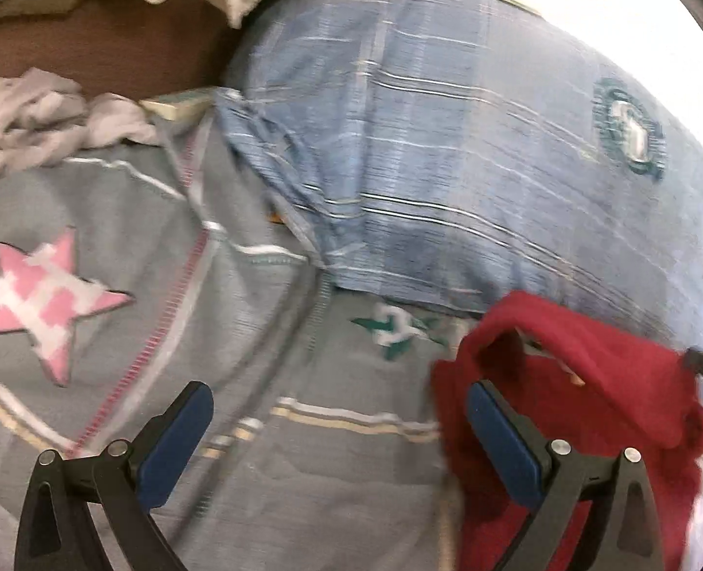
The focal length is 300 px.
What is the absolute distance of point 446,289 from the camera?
1.064 feet

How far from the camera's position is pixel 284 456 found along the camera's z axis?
0.564 ft

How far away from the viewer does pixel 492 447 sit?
7.9cm

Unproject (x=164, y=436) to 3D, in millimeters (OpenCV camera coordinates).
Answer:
(-53, 43, 65)

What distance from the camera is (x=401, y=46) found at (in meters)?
0.266

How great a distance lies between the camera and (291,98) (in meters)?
0.292

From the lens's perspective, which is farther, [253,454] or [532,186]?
[532,186]

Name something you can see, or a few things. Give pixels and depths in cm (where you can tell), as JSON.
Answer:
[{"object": "grey bedsheet", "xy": [276, 503], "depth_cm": 14.1}, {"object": "garment", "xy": [598, 396]}, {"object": "large blue plaid pillow", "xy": [476, 162], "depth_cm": 28.2}, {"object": "crumpled light grey cloth", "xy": [37, 119]}]

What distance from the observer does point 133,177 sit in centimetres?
18.7

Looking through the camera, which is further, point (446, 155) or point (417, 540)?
point (446, 155)

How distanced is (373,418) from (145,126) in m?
0.338

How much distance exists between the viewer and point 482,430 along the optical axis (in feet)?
0.287

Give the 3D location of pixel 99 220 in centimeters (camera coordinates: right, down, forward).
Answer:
(-17.1, -4.6, 14.9)

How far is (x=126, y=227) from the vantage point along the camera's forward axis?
0.164 meters

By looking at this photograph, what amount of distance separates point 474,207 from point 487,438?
0.257 metres

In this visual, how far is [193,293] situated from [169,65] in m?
0.307

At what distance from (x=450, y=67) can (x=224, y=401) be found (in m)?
0.391

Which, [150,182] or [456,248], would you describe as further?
[456,248]
